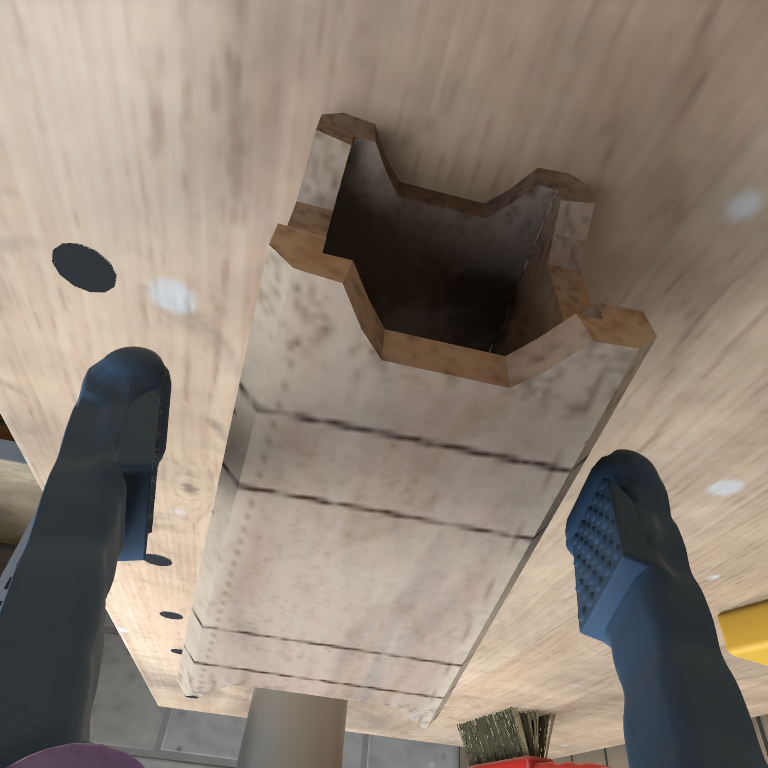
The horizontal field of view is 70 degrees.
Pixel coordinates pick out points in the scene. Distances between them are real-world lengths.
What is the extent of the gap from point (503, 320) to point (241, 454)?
0.284 feet

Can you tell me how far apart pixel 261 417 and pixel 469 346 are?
8.6cm

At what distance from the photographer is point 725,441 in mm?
206

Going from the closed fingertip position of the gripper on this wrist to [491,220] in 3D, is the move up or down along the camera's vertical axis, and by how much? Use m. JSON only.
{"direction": "up", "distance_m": 0.056}

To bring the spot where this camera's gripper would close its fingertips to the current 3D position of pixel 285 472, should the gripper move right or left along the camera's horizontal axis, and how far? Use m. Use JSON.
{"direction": "left", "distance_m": 0.019}

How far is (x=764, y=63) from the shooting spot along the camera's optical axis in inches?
4.34

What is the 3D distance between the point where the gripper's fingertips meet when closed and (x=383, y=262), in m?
0.050

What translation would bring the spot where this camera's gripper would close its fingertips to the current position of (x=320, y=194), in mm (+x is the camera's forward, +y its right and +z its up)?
(-16, -14, 57)

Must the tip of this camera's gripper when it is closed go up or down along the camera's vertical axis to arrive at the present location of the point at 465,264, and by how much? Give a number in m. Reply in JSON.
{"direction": "up", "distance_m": 0.048}

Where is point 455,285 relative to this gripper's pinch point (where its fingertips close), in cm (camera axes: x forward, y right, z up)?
(1.5, 2.0, 4.3)

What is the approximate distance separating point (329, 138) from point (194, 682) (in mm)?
169

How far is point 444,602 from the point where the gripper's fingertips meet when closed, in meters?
0.043

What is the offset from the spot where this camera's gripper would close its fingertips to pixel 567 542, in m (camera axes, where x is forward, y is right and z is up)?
(0.003, 0.047, -0.024)

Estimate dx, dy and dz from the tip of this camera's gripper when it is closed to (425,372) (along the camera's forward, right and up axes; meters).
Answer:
(-0.044, 0.007, 0.018)

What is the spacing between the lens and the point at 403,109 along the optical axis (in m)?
0.123

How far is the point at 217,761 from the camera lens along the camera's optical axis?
3.854 ft

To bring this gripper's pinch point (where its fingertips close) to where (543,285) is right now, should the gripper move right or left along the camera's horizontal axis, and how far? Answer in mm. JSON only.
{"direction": "right", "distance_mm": 37}

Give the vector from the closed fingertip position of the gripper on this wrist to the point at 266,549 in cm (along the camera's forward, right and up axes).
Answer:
(-0.8, -2.7, -2.2)

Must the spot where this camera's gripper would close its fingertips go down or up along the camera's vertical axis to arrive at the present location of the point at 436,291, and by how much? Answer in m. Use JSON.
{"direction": "up", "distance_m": 0.042}

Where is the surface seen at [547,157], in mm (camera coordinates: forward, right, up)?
(129, 39, 53)
